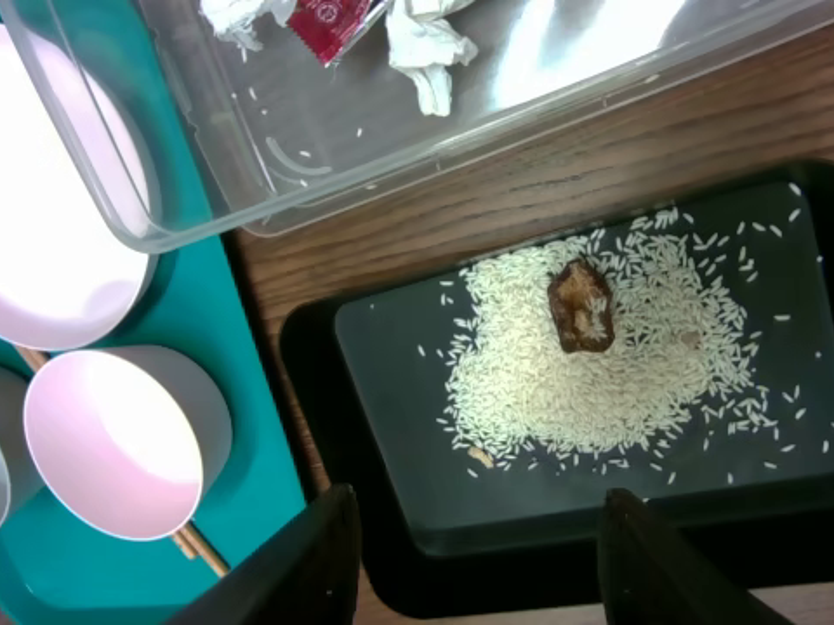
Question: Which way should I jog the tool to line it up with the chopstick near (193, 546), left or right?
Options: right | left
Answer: left

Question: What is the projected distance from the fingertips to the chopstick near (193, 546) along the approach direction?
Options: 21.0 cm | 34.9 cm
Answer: 21.0 cm

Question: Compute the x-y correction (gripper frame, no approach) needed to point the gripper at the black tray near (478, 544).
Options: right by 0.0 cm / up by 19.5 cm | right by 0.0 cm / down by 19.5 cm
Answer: right by 0.0 cm / down by 19.5 cm

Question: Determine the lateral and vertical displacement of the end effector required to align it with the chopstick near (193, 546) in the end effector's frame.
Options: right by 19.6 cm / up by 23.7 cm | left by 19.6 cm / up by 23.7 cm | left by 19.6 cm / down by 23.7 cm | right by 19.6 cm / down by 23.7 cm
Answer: left by 19.6 cm / down by 23.7 cm

